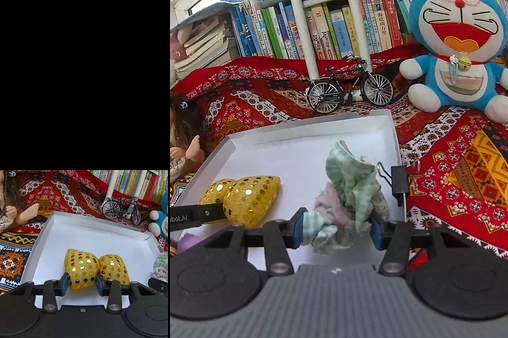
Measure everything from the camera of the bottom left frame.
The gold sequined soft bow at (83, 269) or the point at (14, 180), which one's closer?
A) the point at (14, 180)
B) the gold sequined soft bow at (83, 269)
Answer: B
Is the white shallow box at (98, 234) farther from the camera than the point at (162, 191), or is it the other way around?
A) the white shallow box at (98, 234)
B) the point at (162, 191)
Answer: B
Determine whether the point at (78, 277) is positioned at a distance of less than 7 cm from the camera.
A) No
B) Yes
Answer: A
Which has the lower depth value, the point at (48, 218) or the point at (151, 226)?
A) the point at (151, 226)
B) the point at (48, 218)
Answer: B
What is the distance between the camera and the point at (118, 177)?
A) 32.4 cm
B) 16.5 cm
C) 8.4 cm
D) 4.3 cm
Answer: A
